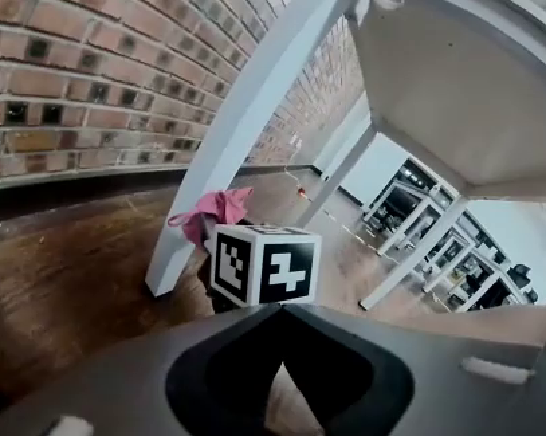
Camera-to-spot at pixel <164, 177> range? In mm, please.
~719 mm
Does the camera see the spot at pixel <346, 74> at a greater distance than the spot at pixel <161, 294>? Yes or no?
yes
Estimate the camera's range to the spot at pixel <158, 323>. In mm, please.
~383 mm
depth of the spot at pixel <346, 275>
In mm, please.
~1105 mm
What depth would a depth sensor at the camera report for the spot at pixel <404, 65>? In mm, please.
~324 mm
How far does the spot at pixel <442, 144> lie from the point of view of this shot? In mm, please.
~543 mm
